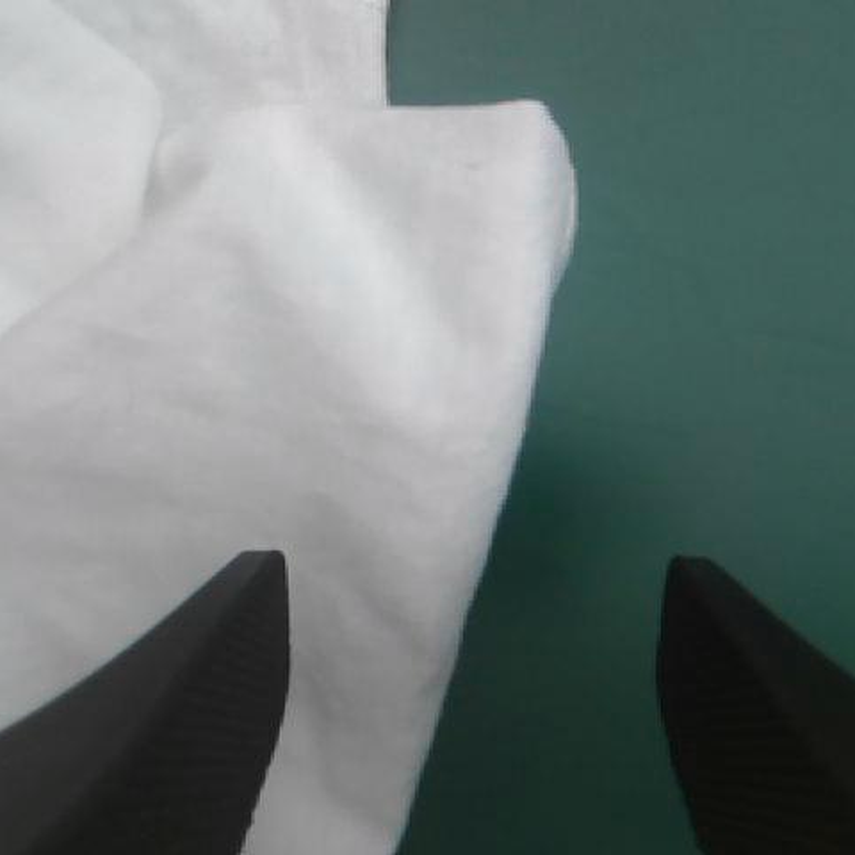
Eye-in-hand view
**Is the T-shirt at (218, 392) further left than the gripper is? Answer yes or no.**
Yes

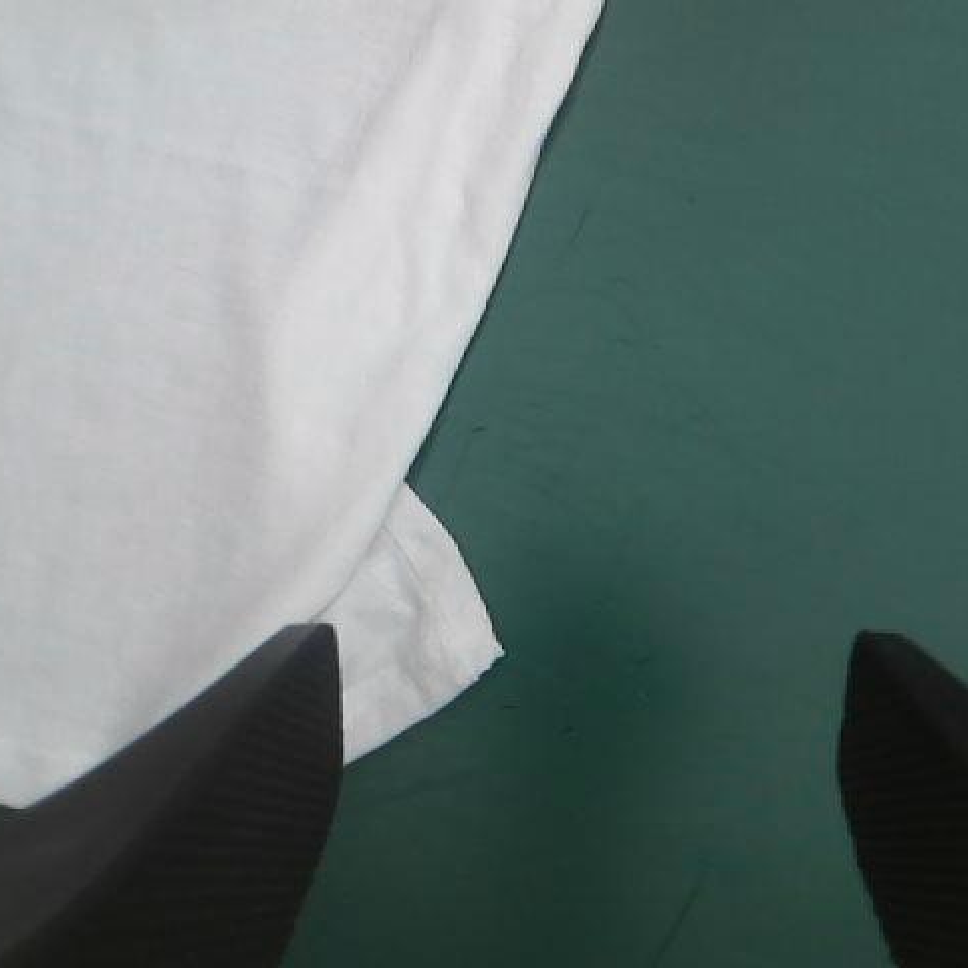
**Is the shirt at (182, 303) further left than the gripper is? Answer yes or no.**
Yes

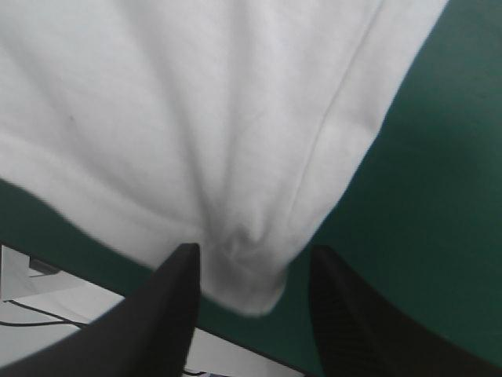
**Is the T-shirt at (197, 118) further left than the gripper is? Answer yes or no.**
Yes

